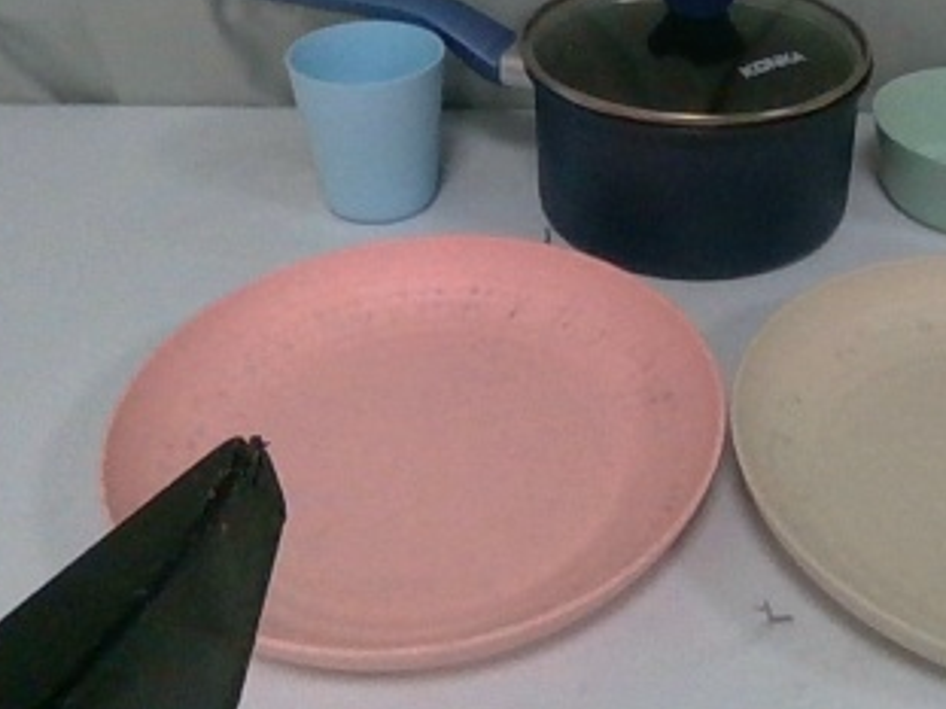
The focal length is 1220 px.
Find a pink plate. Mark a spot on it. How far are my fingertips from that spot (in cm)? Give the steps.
Where the fingertips would meet: at (741, 449), depth ≈ 10.2 cm
Pink plate: at (491, 412), depth ≈ 49.1 cm
Forward = object depth - fingertip depth = 49.1 - 10.2 = 38.9 cm
Right of the fingertips ≈ -6.7 cm
Down from the fingertips ≈ 6.7 cm
Distance = √(forward² + right² + down²) = √(38.9² + (-6.7)² + 6.7²) = 40.0 cm
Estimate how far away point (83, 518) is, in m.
0.442
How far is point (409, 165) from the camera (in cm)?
60.2
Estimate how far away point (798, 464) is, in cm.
45.7
